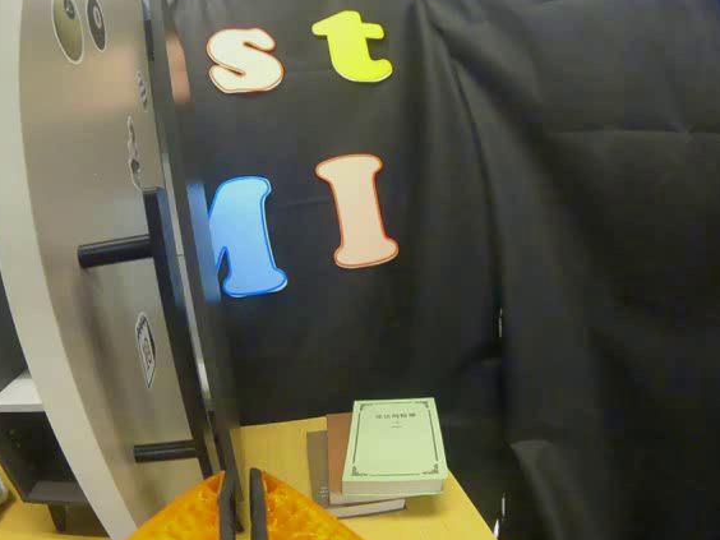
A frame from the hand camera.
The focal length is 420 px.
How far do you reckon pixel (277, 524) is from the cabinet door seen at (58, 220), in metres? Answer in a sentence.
The straight-line distance between pixel (277, 524) and the cabinet door seen at (58, 220) is 0.129 m.
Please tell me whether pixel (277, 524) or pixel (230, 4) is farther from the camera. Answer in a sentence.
Of pixel (277, 524) and pixel (230, 4), the more distant from the viewpoint is pixel (230, 4).
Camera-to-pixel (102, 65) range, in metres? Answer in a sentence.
From the viewpoint of this photo, pixel (102, 65) is 0.178 m away.
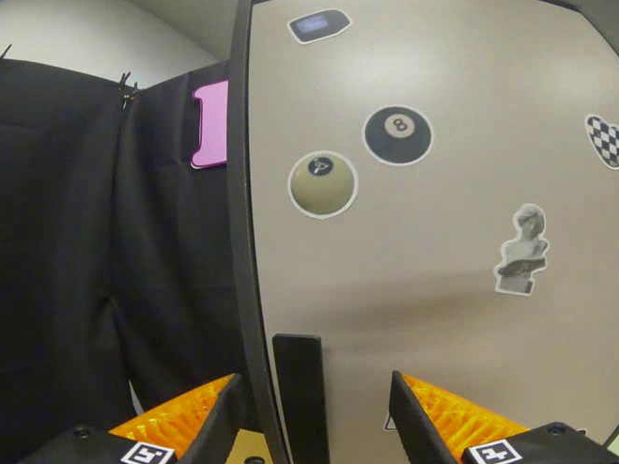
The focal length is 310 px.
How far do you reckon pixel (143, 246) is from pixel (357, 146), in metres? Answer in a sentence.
The straight-line distance between pixel (143, 246) and pixel (357, 146) is 0.691 m.
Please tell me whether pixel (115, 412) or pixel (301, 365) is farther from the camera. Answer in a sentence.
Of pixel (115, 412) and pixel (301, 365), the more distant from the viewpoint is pixel (115, 412).
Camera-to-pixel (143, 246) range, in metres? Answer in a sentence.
From the viewpoint of this photo, pixel (143, 246) is 0.694 m away.
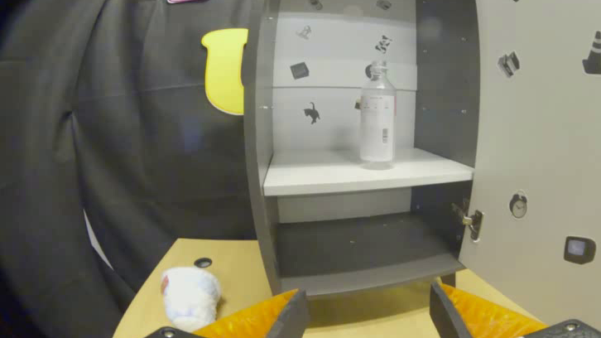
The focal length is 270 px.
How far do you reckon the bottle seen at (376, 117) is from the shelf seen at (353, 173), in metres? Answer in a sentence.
The straight-line distance between the bottle seen at (376, 117) and the shelf seen at (353, 173) is 0.111 m.
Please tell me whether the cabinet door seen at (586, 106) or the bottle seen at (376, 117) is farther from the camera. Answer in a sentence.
Of the cabinet door seen at (586, 106) and the bottle seen at (376, 117), the more distant from the viewpoint is the bottle.
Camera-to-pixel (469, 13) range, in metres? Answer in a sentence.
From the viewpoint of this photo, pixel (469, 13) is 0.331 m away.
